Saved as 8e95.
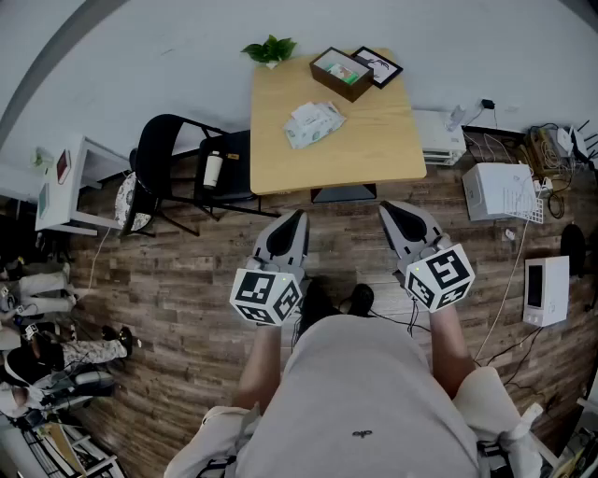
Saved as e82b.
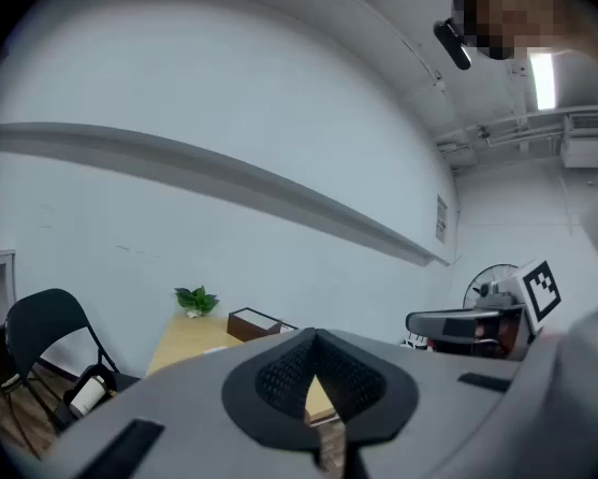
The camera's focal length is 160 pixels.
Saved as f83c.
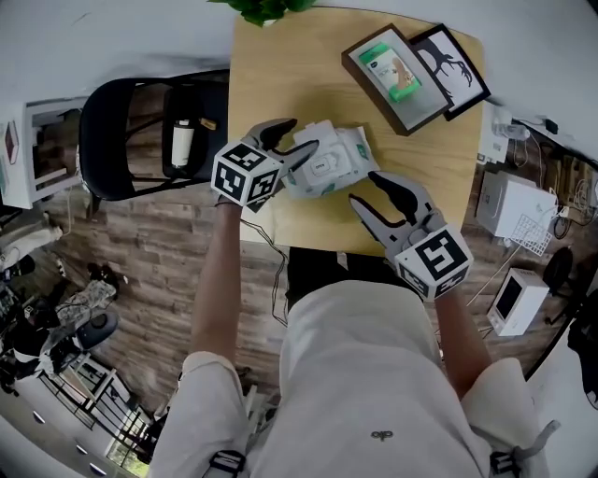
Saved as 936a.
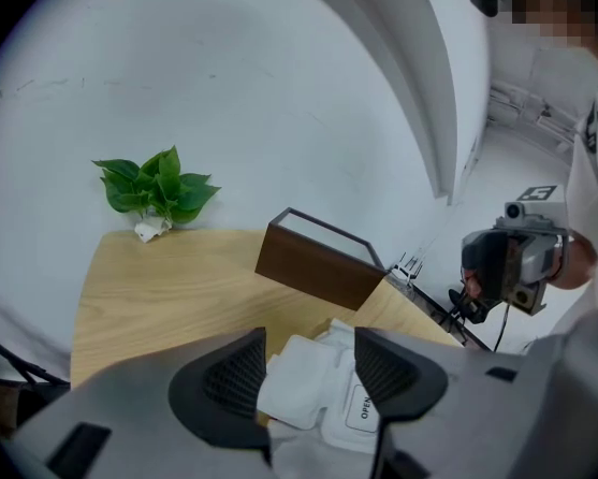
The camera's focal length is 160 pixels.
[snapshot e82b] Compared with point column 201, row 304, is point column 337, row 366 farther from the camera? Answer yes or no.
no
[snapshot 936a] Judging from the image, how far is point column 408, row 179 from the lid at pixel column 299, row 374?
Around 107.0 cm.
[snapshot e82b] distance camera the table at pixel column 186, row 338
50.7 cm.
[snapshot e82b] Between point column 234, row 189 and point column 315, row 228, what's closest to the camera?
Point column 234, row 189 is closer.
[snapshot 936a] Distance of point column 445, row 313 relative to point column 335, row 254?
Around 302.3 cm.
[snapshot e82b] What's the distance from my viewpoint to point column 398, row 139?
Its depth is about 123.4 cm.
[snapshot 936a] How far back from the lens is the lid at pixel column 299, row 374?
It's 12.9 cm away.
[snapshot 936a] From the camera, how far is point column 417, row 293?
Roughly 223.2 cm from the viewpoint.
